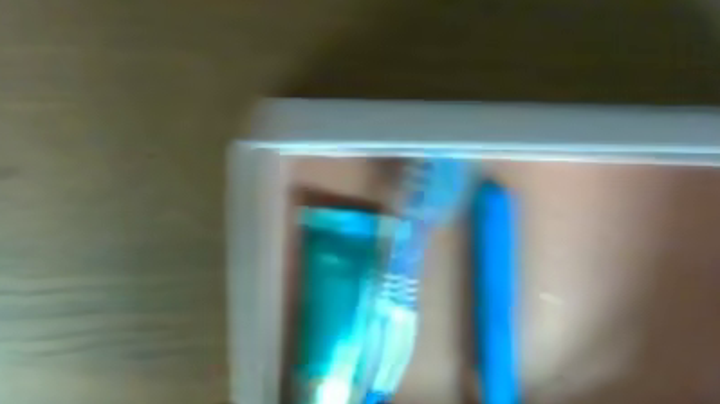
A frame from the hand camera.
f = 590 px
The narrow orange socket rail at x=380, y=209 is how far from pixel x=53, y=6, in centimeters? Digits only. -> Not found
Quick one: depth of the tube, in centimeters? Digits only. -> 21.6
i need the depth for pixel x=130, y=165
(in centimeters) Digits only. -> 20.0
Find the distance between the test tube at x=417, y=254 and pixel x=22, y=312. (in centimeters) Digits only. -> Not found
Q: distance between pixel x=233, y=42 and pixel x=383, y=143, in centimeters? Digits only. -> 6.0
